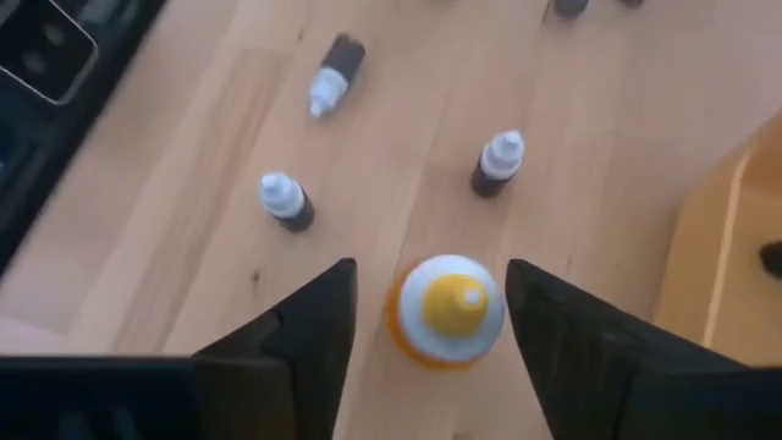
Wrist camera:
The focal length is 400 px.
(1) what's the side-to-side gap from the fingers to the yellow cap seen at (451, 304)
(in metres)
Solution: Right: 0.003 m.
